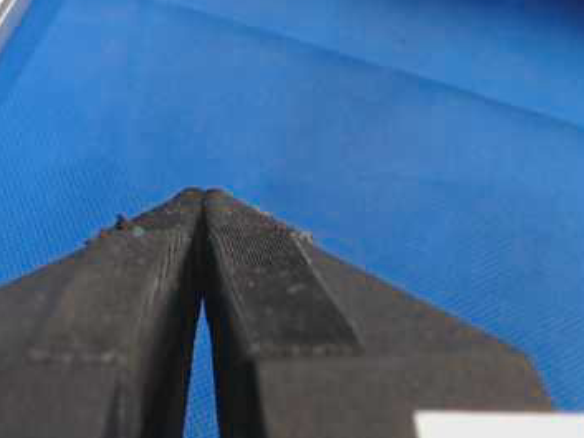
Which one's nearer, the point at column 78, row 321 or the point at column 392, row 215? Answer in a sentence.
The point at column 78, row 321 and the point at column 392, row 215 differ in depth, and the closer of them is the point at column 78, row 321.
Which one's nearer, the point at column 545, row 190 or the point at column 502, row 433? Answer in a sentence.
The point at column 545, row 190 and the point at column 502, row 433 differ in depth, and the closer of them is the point at column 502, row 433.
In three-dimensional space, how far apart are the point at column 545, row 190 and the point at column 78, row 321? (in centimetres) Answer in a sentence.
Taking depth into account, the point at column 545, row 190 and the point at column 78, row 321 are 19.5 cm apart.
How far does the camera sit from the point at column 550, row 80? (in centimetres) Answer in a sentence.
The photo places the point at column 550, row 80 at a depth of 28.5 cm.
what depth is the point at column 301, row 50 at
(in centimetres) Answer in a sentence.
The camera depth at the point at column 301, row 50 is 28.1 cm.
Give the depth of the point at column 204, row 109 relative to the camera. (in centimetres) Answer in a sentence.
Measured from the camera, the point at column 204, row 109 is 26.6 cm away.
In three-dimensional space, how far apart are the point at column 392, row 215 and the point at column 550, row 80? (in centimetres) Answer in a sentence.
In the real scene, the point at column 392, row 215 and the point at column 550, row 80 are separated by 6.4 cm, point to point.
